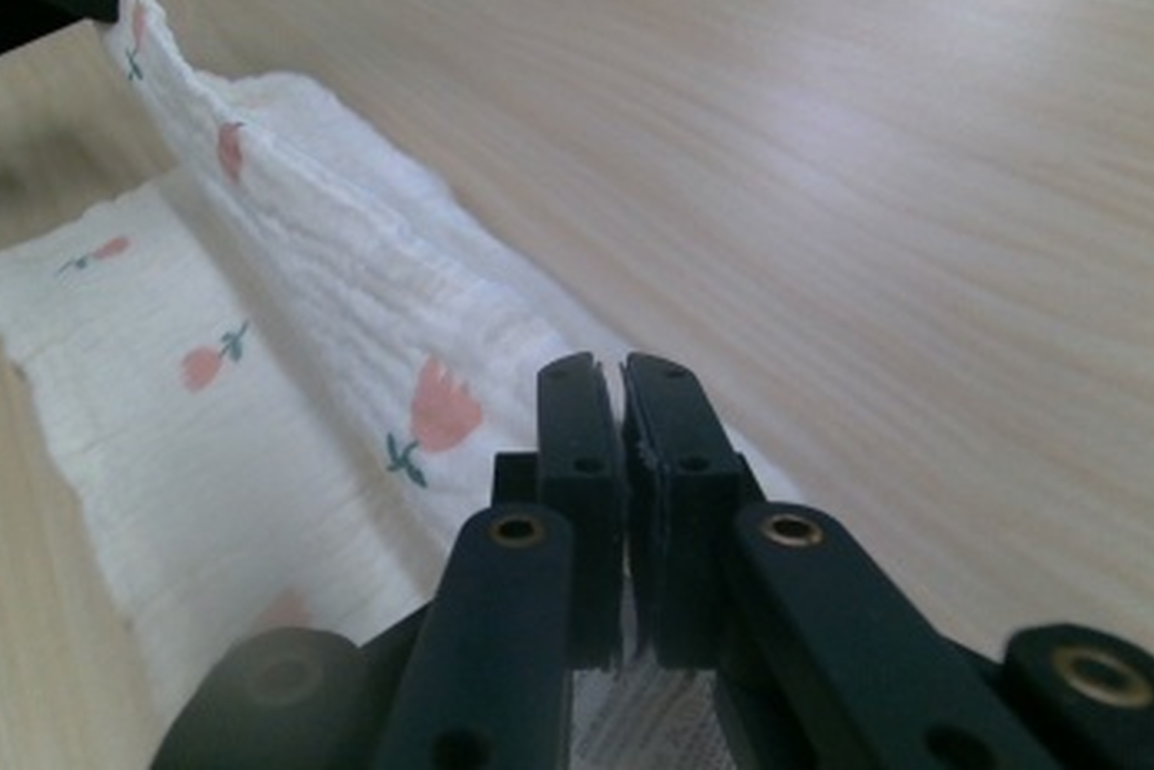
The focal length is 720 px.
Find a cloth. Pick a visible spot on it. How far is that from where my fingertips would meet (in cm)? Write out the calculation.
Where the fingertips would meet: pixel (602, 426), depth ≈ 11.2 cm
Cloth: pixel (280, 333), depth ≈ 23.5 cm
Ahead = object depth − fingertip depth = 23.5 − 11.2 = 12.3 cm
Right of the fingertips ≈ -9.5 cm
Down from the fingertips ≈ -2.1 cm
Straight-line distance = √(ahead² + right² + down²) = √(12.3² + (-9.5)² + (-2.1)²) = 15.7 cm
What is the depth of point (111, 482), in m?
0.21
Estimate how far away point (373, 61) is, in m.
0.35
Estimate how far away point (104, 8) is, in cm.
24.7
